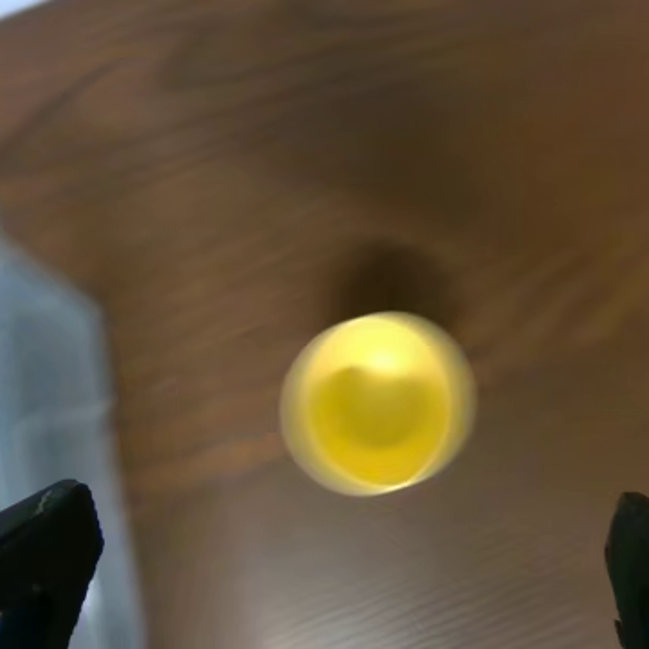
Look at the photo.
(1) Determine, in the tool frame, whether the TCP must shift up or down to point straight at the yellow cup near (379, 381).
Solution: Down.
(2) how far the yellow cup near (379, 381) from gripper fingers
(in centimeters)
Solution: About 24.7 cm.
